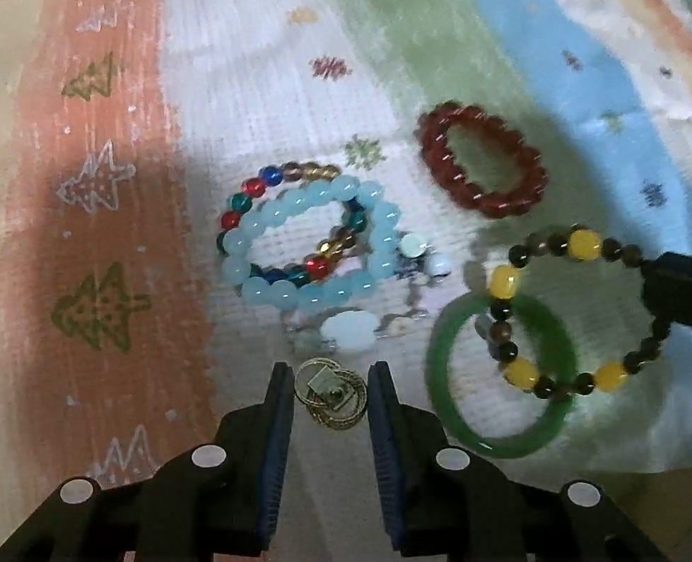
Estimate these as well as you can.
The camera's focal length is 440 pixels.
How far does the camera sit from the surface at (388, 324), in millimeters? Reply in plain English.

Looking through the camera, the surface at (388, 324) is about 177 mm away.

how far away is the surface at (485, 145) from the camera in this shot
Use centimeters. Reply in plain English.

The camera sees the surface at (485, 145) at a depth of 22.1 cm.

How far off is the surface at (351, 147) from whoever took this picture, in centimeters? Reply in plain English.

The surface at (351, 147) lies at roughly 20.6 cm from the camera.

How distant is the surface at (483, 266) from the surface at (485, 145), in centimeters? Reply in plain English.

distance from the surface at (485, 145) to the surface at (483, 266) is roughly 7.3 cm

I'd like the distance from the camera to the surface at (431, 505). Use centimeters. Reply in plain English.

The range from the camera to the surface at (431, 505) is 7.0 cm.

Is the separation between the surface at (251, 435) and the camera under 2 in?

no

